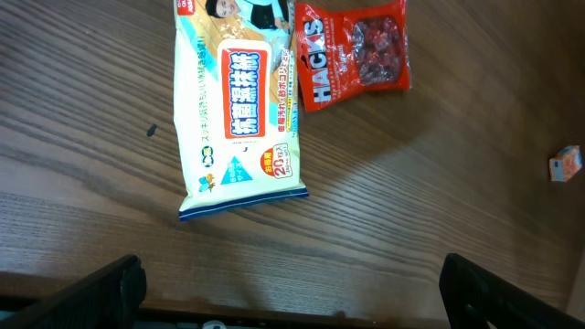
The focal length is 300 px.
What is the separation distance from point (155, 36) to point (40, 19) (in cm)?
8.3

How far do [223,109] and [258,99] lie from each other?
0.115ft

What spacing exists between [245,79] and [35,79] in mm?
169

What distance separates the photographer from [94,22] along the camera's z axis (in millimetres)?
249

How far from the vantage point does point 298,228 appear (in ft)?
1.179

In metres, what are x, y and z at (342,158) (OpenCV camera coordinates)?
(0.063, -0.008, 0.377)

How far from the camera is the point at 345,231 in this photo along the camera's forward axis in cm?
39.1

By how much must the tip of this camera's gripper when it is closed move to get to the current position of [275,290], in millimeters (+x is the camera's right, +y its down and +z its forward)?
(-19, 116, 260)

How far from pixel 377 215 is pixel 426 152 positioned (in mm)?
124

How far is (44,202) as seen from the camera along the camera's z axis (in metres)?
0.248

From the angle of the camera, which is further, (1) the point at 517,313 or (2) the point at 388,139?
(2) the point at 388,139

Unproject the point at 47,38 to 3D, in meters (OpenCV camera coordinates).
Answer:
(-0.198, -0.102, 0.237)

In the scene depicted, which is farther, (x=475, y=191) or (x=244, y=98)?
(x=475, y=191)

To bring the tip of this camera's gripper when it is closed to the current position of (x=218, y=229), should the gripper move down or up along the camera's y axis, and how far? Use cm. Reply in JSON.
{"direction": "down", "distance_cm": 3.6}

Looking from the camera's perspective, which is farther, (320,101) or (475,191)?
(475,191)

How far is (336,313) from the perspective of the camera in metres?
0.400

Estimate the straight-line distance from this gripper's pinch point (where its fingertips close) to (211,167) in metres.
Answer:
0.199

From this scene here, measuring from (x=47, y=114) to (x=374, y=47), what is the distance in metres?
0.328

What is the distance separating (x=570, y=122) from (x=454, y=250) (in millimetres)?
416

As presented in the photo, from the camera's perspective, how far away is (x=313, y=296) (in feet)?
1.245

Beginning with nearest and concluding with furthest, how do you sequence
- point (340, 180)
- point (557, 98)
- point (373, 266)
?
point (340, 180) < point (373, 266) < point (557, 98)

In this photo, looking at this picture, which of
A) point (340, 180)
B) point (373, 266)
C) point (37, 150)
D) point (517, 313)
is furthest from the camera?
point (373, 266)

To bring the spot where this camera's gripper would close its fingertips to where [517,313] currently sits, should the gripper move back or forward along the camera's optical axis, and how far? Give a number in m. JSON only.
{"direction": "back", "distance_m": 0.032}

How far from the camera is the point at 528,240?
59.9 cm

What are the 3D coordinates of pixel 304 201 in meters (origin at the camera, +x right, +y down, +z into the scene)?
(0.015, 0.044, 0.359)

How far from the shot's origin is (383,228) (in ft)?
1.380

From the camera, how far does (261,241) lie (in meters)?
0.340
